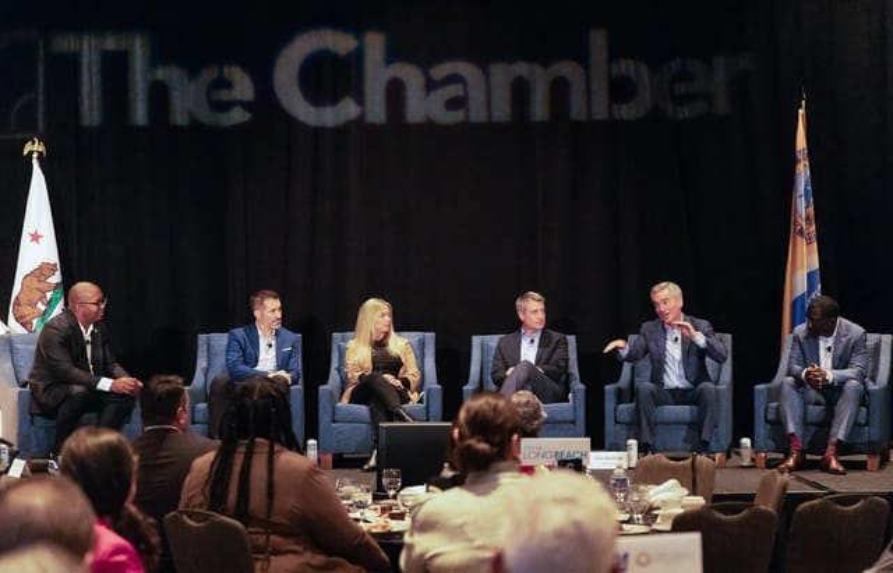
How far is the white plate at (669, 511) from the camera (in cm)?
775.2
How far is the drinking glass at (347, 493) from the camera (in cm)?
816.6
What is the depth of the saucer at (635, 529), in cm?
751.8
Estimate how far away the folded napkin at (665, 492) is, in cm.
788.7
